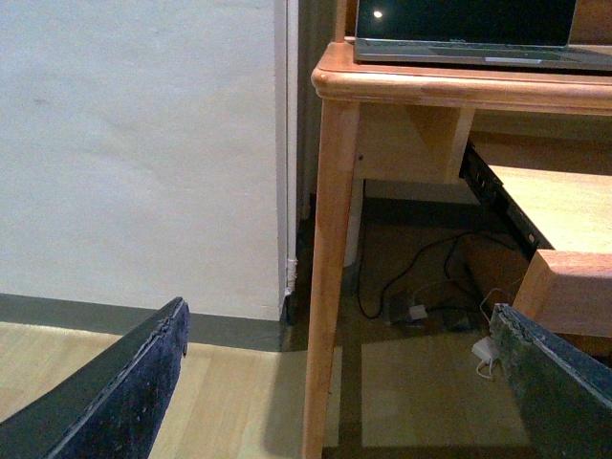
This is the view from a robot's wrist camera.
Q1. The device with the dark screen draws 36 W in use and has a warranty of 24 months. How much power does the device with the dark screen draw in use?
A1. It draws 36 W in use.

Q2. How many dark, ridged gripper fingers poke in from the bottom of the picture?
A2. Two

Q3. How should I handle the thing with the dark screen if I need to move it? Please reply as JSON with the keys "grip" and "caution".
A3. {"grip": "hold it by its sturdy edges or base", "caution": "avoid pressing on the screen and check for attached cables first"}

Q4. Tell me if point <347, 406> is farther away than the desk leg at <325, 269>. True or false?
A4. true

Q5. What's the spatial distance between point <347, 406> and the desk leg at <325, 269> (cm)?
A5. About 55.7 cm apart.

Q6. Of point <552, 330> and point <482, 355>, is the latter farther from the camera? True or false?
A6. true

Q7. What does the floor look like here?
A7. Smooth and light tan

